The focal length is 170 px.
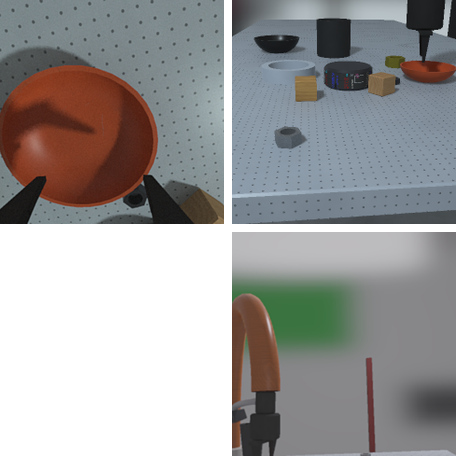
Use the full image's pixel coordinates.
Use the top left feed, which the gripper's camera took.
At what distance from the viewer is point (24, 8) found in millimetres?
111

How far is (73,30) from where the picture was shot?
4.55 inches

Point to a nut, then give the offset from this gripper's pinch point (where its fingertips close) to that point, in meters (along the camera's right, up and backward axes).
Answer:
(136, 198), offset (0.033, -0.039, -0.053)

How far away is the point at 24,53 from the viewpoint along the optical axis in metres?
0.12

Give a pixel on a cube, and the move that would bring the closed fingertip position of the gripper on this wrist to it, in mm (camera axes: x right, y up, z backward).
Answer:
(206, 209), offset (87, -40, -37)

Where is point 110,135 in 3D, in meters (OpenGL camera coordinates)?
(-0.001, -0.018, -0.137)

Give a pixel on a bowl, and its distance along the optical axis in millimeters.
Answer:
(77, 135), 137 millimeters

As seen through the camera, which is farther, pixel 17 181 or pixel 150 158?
pixel 17 181

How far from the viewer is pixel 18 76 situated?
0.410 ft

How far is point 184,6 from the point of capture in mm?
112

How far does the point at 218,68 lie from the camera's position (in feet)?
0.41

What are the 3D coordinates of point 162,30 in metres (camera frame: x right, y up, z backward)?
(0.034, 0.054, -0.116)

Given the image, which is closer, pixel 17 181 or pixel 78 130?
pixel 78 130

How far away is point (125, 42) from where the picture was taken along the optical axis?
11.8cm

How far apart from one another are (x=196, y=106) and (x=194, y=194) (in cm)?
8.4

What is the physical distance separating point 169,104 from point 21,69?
0.11m

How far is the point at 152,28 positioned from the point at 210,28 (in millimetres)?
39

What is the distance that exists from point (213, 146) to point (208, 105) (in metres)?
0.04

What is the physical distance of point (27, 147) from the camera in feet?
0.42
